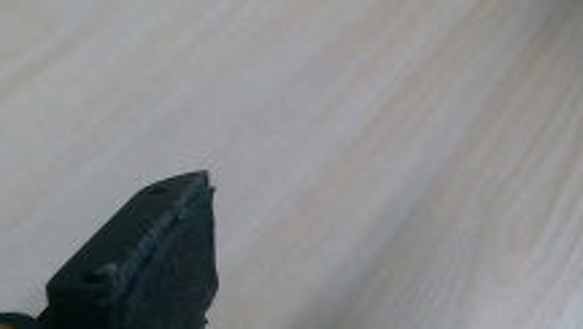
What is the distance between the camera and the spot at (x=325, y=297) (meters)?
approx. 0.164 meters
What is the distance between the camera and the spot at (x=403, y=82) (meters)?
approx. 0.211 meters
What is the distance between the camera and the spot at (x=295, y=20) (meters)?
approx. 0.217 meters
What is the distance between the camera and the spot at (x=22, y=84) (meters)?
approx. 0.184 meters
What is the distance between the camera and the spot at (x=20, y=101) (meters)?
approx. 0.181 meters
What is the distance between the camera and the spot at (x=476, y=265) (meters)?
approx. 0.177 meters
